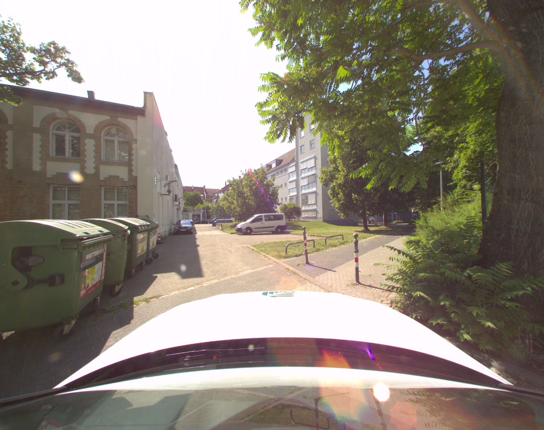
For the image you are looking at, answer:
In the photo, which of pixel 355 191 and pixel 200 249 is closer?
pixel 200 249

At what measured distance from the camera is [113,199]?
11906mm

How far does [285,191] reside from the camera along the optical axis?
1746 inches

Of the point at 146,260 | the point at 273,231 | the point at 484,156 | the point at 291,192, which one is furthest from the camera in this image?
the point at 291,192

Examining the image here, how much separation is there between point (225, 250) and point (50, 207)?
9673 millimetres

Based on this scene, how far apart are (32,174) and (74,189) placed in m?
1.60

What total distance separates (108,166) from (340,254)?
12.9 metres

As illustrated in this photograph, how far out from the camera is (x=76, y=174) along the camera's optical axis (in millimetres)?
10775

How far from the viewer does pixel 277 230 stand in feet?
64.0

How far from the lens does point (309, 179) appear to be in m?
37.5

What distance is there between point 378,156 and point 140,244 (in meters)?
6.01

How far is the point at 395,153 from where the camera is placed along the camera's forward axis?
3.66 meters

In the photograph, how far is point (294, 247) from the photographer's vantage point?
345 inches

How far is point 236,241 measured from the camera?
12.0 metres

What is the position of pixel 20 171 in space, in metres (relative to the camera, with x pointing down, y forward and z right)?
(-2.03, 9.86, -12.35)

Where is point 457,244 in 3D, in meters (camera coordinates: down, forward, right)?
(0.42, 2.84, 2.54)

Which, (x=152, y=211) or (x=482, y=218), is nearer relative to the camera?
(x=482, y=218)

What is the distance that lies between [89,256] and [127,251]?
1427 millimetres

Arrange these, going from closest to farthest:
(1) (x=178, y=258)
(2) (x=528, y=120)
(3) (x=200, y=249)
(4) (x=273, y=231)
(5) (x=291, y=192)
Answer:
1. (2) (x=528, y=120)
2. (1) (x=178, y=258)
3. (3) (x=200, y=249)
4. (4) (x=273, y=231)
5. (5) (x=291, y=192)

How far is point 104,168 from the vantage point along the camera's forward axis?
11.2 meters

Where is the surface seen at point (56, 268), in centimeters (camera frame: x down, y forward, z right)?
(65, 245, -264)

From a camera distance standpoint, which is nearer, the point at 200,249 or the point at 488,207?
the point at 488,207

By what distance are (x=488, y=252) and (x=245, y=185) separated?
26.9 metres
